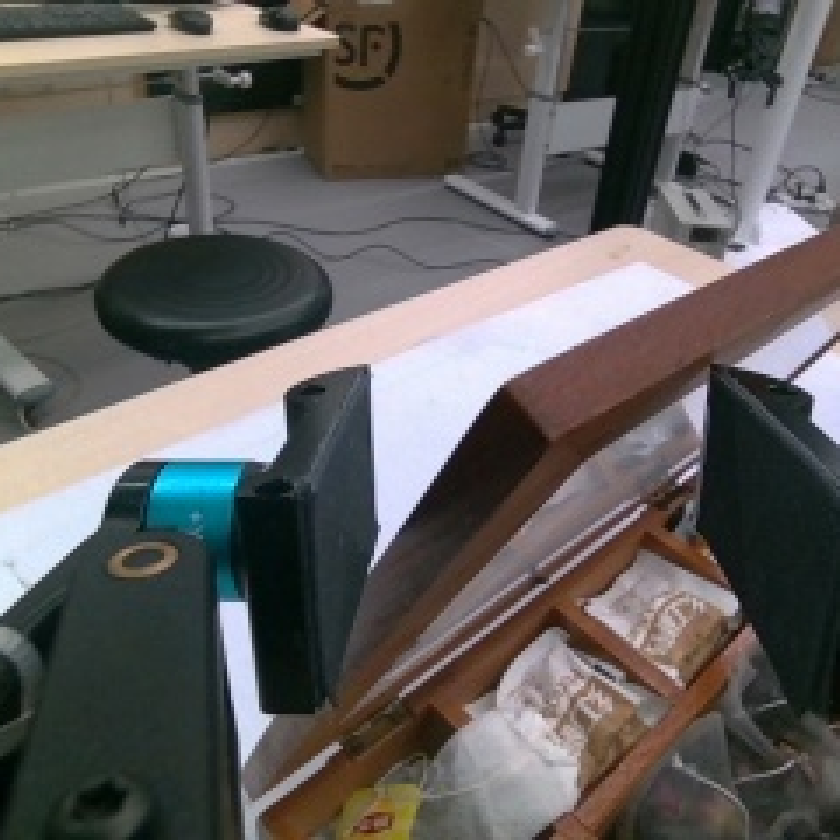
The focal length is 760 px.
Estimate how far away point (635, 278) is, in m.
0.661
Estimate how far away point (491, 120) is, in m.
3.095
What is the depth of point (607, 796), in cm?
23.3
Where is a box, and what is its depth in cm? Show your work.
Location: (386, 92)
Opposite edges: (306, 89), (470, 89)
Apparent size = 470 - 306 = 164 px
Real size ~ 55.1 cm
Depth = focal length * real size / apparent size = 760 * 55.1 / 164 = 255.3 cm
